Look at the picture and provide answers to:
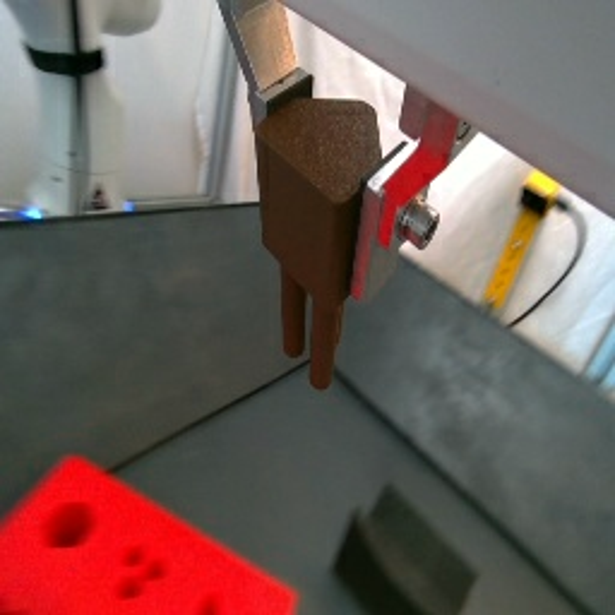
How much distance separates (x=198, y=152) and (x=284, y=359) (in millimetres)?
679

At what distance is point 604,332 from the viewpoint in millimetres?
582

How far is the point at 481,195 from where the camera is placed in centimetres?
66.6

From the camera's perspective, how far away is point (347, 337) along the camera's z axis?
0.656m

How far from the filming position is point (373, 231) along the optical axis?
109 mm

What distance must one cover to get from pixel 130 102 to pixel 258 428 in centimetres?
71.7

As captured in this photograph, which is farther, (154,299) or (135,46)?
(135,46)

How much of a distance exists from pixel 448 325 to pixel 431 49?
0.585 m

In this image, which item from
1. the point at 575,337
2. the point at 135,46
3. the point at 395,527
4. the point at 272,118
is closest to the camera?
the point at 272,118

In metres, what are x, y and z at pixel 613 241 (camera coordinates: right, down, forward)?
(0.478, -0.079, 0.568)

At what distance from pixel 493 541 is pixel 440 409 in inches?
5.78

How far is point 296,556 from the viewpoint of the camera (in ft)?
1.314

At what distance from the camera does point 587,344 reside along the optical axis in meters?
0.602

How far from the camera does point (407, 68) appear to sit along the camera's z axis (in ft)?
0.267

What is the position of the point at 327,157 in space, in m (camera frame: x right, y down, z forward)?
(0.009, -0.036, 0.118)

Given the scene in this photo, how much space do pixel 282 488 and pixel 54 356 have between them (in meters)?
0.272

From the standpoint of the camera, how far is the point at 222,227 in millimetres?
548

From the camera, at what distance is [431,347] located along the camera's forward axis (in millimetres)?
610

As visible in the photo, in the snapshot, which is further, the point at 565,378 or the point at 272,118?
the point at 565,378

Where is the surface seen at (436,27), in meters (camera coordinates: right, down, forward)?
(0.027, -0.042, 0.073)

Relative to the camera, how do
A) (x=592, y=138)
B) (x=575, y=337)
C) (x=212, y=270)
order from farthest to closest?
(x=575, y=337), (x=212, y=270), (x=592, y=138)

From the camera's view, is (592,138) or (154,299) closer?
(592,138)

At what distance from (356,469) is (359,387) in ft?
0.425
